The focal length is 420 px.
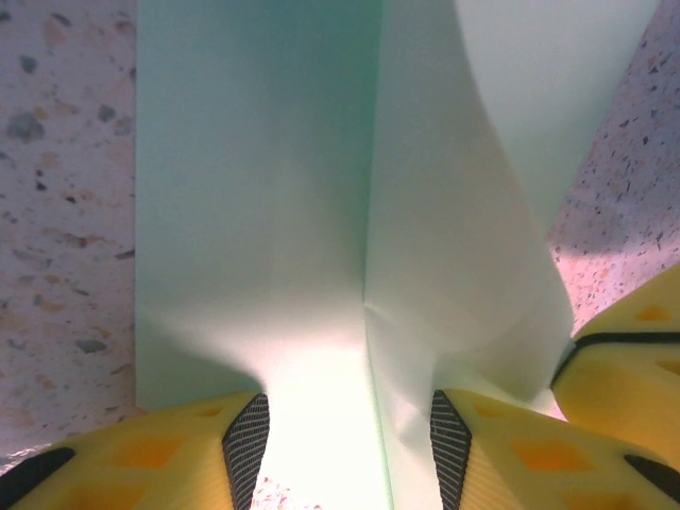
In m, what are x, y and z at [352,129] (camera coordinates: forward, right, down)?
(0.071, 0.002, -0.022)

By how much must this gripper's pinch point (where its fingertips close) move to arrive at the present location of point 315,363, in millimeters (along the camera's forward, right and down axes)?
(1, -7, -9)

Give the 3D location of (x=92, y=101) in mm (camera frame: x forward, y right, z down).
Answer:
(53, -32, -20)

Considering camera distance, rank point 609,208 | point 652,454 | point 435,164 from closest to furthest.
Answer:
1. point 652,454
2. point 435,164
3. point 609,208

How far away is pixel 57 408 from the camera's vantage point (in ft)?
0.230

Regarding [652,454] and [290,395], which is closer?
[652,454]

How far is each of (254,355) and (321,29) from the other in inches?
2.40

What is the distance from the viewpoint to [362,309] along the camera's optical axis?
3.66 inches

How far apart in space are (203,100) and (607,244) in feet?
0.420

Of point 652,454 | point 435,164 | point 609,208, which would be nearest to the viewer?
point 652,454

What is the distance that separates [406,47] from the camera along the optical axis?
0.069 m

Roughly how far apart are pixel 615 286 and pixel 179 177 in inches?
5.95

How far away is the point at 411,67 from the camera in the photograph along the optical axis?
0.233 feet

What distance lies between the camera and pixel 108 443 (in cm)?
6.4

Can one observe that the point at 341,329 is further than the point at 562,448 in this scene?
Yes

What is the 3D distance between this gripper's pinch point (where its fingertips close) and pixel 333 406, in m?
0.012

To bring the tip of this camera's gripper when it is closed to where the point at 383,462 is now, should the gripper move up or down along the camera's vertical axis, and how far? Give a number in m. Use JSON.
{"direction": "down", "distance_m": 0.030}

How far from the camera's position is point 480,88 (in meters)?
0.079

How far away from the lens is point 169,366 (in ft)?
0.251

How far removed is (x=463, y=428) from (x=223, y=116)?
6.5 cm

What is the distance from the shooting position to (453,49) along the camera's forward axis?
0.073 meters

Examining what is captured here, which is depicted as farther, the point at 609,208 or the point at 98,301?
the point at 609,208

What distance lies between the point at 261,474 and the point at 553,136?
10.8cm

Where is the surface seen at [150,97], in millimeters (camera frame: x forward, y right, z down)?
(55, -26, -21)

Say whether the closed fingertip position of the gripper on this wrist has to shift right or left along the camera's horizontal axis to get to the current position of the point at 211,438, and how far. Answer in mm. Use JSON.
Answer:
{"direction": "left", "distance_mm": 22}

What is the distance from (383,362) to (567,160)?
0.068m

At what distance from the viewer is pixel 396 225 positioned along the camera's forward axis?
8.5 centimetres
